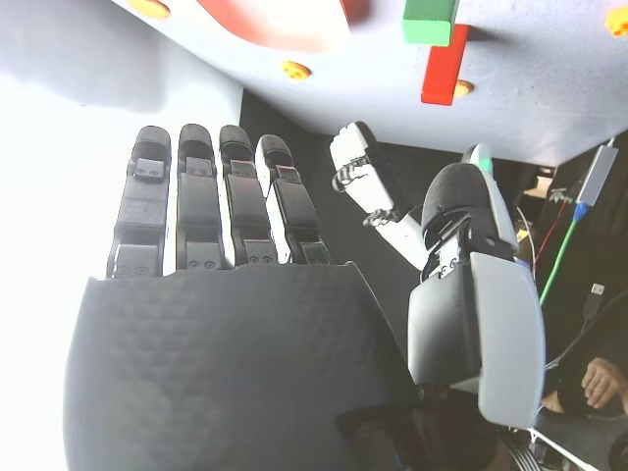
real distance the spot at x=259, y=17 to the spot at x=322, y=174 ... 555 mm
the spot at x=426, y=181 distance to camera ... 755 mm
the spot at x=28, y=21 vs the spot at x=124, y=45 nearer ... the spot at x=28, y=21
